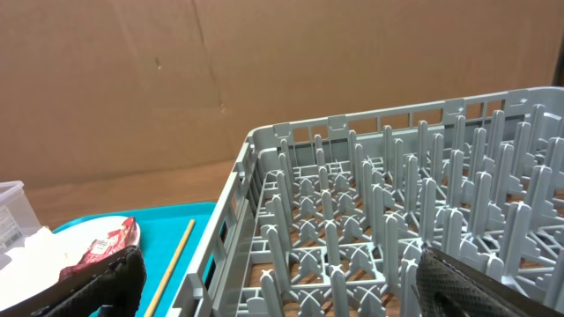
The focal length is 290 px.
From this vantage point, how far off is point (506, 151) in millimeters? Number only. Answer: 324
I want to know how far point (498, 60) is from the camera. In millimeters, please. Number only. Answer: 525
In terms of depth, which comes first from the camera: point (392, 202) or point (43, 29)? Answer: point (392, 202)
Which one is farther, camera-wise: point (402, 21) or point (33, 259)? Answer: point (402, 21)
